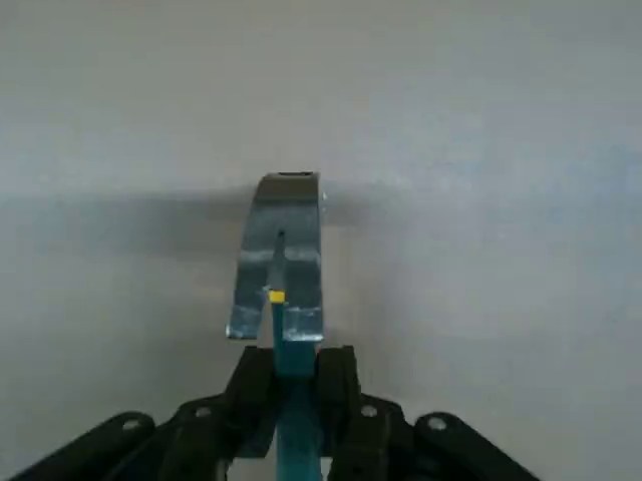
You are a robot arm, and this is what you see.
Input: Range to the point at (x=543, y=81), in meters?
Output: 0.187m.
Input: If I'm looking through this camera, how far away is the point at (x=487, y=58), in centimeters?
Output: 18.6cm.
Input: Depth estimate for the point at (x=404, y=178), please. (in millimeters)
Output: 191mm.
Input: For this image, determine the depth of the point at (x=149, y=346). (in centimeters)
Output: 19.9cm.
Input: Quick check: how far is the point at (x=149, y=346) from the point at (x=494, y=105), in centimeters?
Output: 21.1cm.
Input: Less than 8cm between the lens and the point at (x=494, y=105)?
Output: No.
